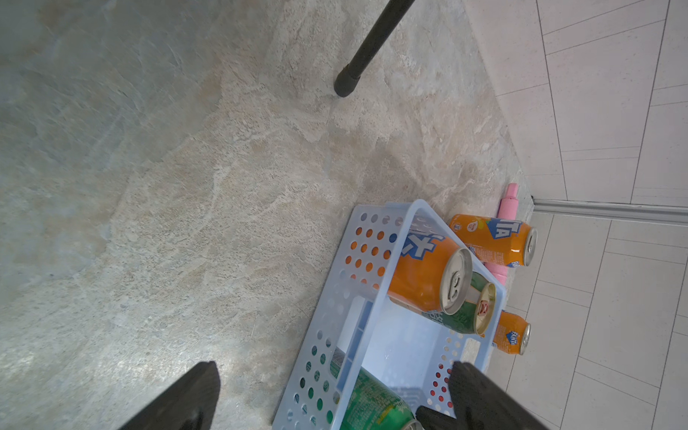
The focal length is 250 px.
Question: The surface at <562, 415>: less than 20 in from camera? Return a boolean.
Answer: false

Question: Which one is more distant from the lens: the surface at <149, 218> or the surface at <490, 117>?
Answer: surface at <490, 117>

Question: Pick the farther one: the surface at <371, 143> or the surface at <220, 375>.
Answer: surface at <371, 143>

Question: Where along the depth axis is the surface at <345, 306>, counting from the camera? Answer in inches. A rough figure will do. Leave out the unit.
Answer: 9

